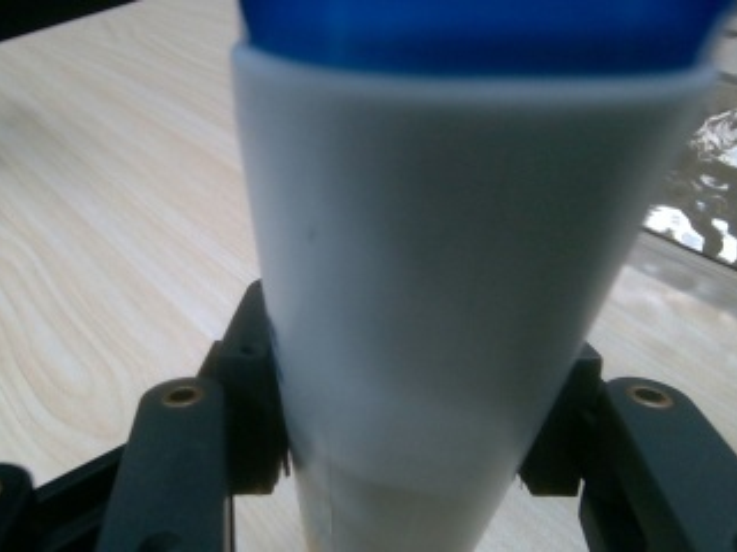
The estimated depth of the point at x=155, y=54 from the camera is 0.397 metres.
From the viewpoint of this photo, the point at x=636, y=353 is 0.196 metres away.
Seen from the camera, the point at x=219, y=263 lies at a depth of 0.230 metres.
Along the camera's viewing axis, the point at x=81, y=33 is 0.431 metres out.
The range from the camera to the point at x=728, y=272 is 0.223 metres.
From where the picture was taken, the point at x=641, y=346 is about 0.198 metres away.
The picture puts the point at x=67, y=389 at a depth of 0.183 metres.
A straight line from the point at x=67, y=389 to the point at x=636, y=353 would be 0.217 metres long.
